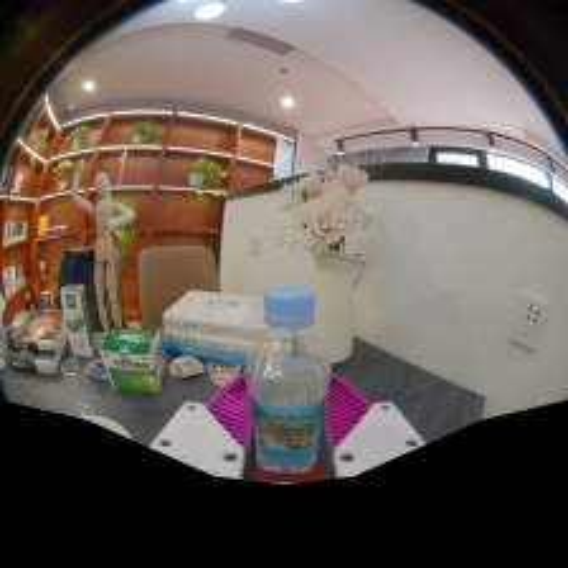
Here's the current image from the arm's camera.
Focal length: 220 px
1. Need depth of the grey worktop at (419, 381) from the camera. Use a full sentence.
From the viewpoint of this photo, the grey worktop at (419, 381) is 33.0 centimetres away.
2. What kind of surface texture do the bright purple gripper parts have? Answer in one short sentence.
They have a ribbed surface with many thin parallel ridges.
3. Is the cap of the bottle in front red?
No, it's light blue.
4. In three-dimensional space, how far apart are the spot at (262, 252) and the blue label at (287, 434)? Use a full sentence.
The distance of the spot at (262, 252) from the blue label at (287, 434) is about 80.4 centimetres.
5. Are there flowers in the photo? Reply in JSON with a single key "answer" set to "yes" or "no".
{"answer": "yes"}
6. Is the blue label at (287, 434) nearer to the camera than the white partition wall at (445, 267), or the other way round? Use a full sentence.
Between the blue label at (287, 434) and the white partition wall at (445, 267), the nearer to the camera turns out to be the blue label.
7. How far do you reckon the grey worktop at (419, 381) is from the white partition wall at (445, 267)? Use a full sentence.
The segment joining the grey worktop at (419, 381) and the white partition wall at (445, 267) has a length of 22.3 centimetres.
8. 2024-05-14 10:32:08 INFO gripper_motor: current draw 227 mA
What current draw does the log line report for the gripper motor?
227 mA
